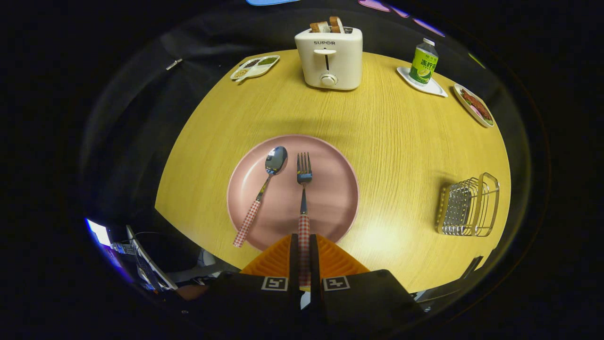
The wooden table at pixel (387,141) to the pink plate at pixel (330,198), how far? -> 15.4 centimeters
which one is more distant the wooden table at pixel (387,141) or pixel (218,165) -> pixel (218,165)
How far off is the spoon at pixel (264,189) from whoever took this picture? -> 24.4 centimeters
